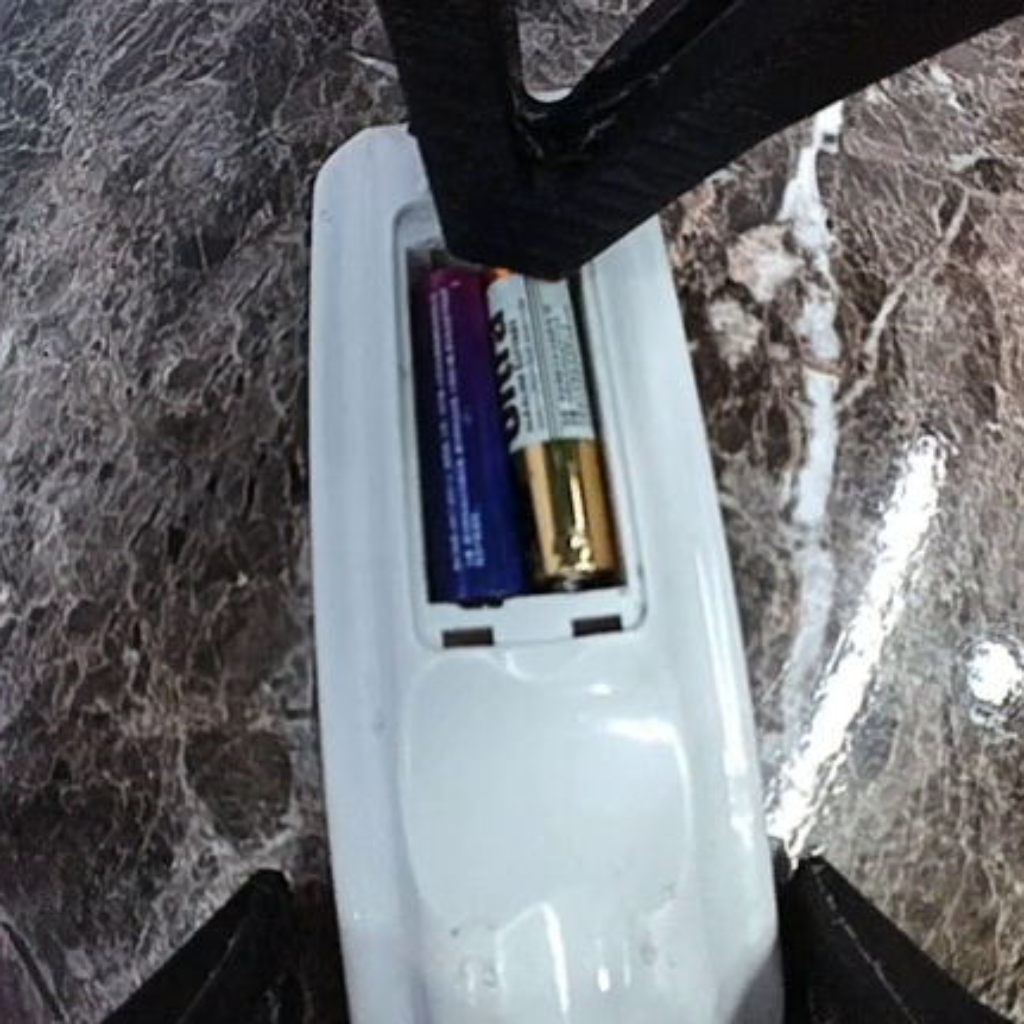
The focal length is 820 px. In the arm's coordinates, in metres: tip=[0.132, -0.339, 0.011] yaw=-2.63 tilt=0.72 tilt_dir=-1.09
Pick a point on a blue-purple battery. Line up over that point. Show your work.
Blue-purple battery: pixel (473, 545)
Spot straight below the gripper: (543, 910)
Offset right in the picture ~ -0.007 m
Offset up in the picture ~ 0.044 m
Picture right, in the arm's axes = (cos(yaw), sin(yaw)) = (cos(-2.63), sin(-2.63)) = (-0.872, -0.490)
Picture up, in the arm's axes = (-sin(yaw), cos(yaw)) = (0.490, -0.872)
Move = offset right * picture right + offset up * picture up = -0.007 * (-0.872, -0.490) + 0.044 * (0.490, -0.872) = (0.028, -0.035) m
New position = tip + move = (0.132, -0.339) + (0.028, -0.035) = (0.160, -0.374) m
Length of the move = sqrt(0.028**2 + (-0.035)**2) = 0.045 m
Lined up to begin with (within 0.02 m)? 0.045 >= 0.02, so no
